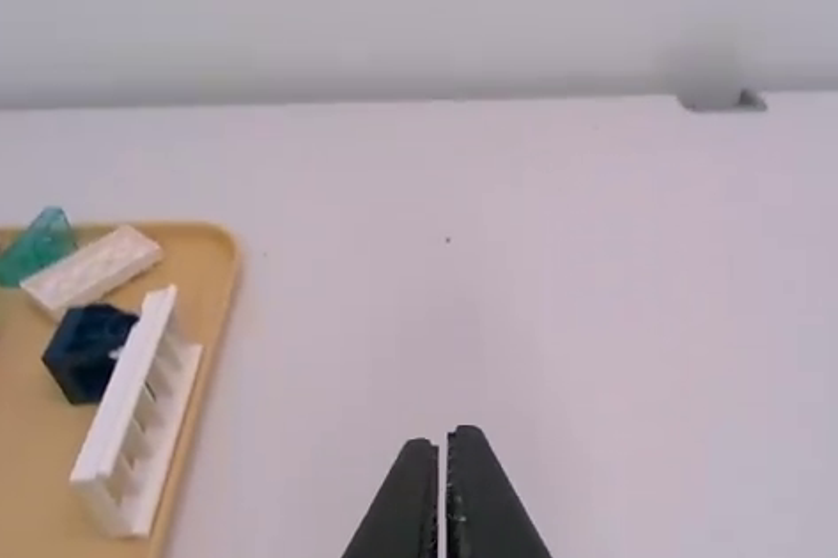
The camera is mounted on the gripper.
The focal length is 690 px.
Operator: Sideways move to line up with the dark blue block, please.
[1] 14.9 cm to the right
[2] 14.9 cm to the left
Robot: [2] 14.9 cm to the left
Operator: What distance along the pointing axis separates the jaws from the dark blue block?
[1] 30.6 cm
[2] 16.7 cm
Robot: [2] 16.7 cm
